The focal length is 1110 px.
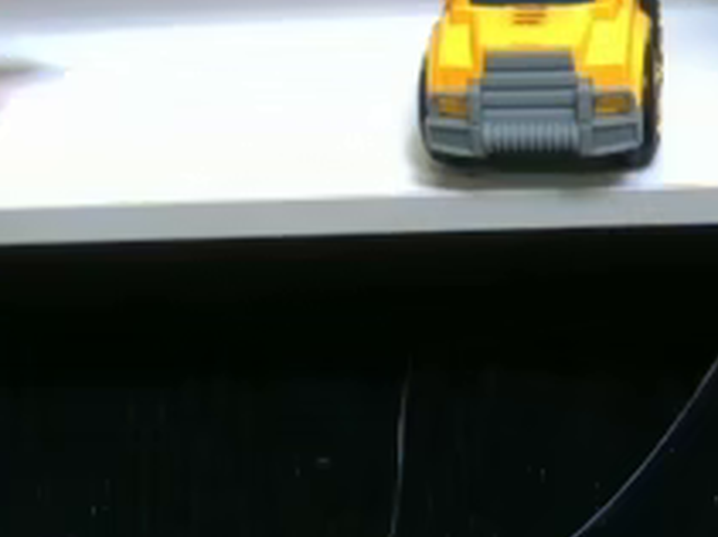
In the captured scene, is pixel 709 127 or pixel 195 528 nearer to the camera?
pixel 709 127

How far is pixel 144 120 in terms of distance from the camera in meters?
0.365

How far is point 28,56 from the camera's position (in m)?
0.428

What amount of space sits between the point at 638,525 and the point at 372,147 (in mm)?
134

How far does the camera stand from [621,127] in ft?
0.884

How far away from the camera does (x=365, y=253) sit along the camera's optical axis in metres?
0.462

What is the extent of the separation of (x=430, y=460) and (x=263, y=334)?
0.100 metres

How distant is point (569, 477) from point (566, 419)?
27mm

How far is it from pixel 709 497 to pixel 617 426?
44 millimetres

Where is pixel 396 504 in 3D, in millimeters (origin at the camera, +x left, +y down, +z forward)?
(-12, 71, 335)

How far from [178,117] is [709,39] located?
0.576 feet

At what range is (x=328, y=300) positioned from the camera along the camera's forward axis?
43.9 centimetres

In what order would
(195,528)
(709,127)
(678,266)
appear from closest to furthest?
(709,127) < (195,528) < (678,266)

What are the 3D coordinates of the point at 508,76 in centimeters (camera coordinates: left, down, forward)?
(-3.8, -4.8, 27.4)

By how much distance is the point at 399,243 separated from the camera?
18.19 inches

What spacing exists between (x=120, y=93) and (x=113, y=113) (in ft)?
0.053

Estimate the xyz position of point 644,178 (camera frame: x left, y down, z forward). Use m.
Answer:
(-0.077, -0.024, 0.288)

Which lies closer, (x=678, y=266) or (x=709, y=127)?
(x=709, y=127)

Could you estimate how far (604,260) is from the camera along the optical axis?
1.415ft

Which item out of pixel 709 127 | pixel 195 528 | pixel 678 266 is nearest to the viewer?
pixel 709 127

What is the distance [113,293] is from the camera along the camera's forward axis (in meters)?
0.465

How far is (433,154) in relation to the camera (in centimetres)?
29.1
